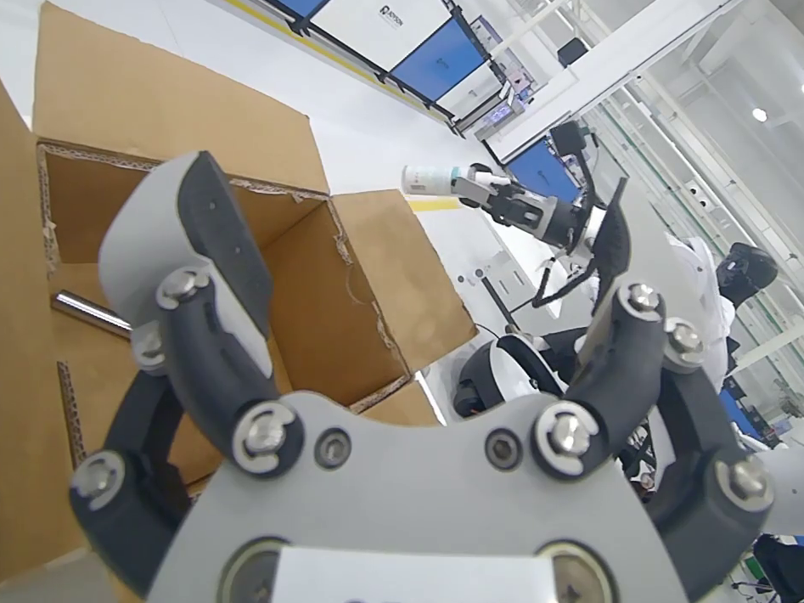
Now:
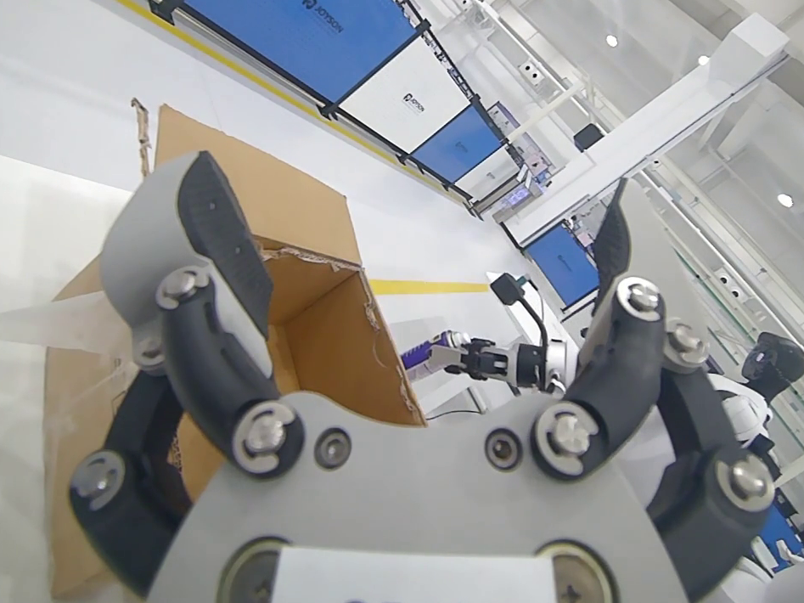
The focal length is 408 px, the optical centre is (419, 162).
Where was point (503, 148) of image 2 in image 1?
[486, 64]
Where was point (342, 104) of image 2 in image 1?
[314, 18]
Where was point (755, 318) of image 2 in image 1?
[719, 225]
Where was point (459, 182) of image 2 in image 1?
[441, 100]
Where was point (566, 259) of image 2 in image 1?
[546, 174]
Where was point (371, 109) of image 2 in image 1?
[345, 23]
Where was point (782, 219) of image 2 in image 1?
[754, 133]
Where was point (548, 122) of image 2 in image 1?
[531, 37]
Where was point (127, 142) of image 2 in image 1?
hidden
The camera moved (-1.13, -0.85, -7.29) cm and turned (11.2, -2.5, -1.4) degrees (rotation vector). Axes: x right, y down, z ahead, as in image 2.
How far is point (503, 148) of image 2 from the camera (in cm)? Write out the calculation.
In image 1: (486, 64)
Lens distortion: small
Corrected for the turn = (486, 64) rotated by (-11.2, 2.5, 1.4) degrees = (504, 147)
Shift in x = 504 - 503 = 1 px, too small to triangulate
Depth ~ 570.4 cm
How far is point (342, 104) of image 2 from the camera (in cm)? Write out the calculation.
In image 1: (314, 18)
Lens distortion: small
Corrected for the turn = (314, 18) rotated by (-11.2, 2.5, 1.4) degrees = (340, 102)
Shift in x = 340 - 342 = -2 px, too small to triangulate
Depth ~ 353.6 cm
